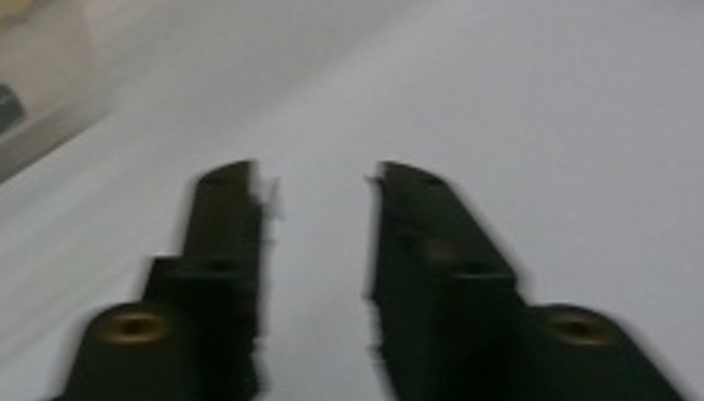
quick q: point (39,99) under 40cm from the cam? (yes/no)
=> Yes
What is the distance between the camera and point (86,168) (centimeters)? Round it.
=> 23cm
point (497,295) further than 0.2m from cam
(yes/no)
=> No
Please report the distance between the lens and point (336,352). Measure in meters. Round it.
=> 0.19m
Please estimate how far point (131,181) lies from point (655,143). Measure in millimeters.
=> 183mm
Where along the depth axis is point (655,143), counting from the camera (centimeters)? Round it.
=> 26cm
